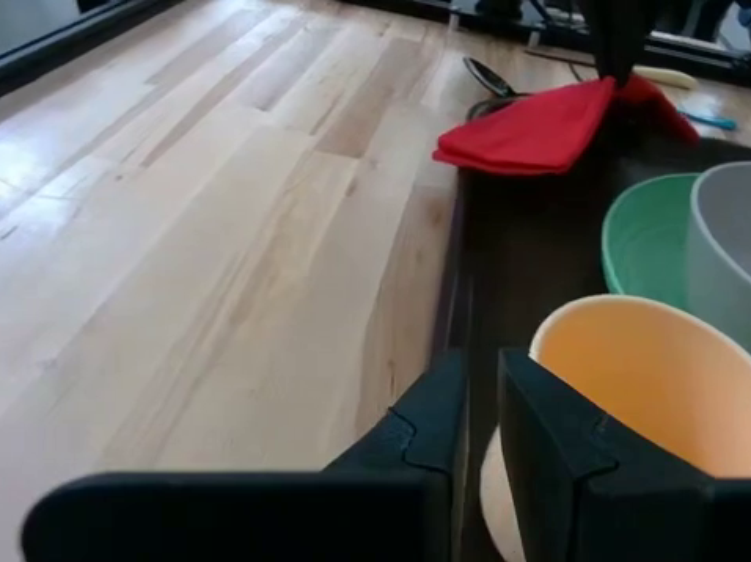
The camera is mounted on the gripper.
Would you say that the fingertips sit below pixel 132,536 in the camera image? No
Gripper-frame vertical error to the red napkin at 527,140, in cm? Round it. Up 3 centimeters
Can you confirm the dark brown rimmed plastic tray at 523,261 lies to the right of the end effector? Yes
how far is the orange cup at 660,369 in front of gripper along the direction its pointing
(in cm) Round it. 7 centimeters
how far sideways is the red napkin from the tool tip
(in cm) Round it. Right 5 centimeters
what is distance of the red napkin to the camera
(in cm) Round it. 36 centimeters
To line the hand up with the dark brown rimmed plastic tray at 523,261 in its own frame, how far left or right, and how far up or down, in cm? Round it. Right 4 centimeters; down 4 centimeters
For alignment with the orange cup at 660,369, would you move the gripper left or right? Right
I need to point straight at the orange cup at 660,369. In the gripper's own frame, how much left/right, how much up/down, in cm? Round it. Right 7 centimeters; down 4 centimeters
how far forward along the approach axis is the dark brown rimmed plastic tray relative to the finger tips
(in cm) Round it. 23 centimeters
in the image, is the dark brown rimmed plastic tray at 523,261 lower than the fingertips No
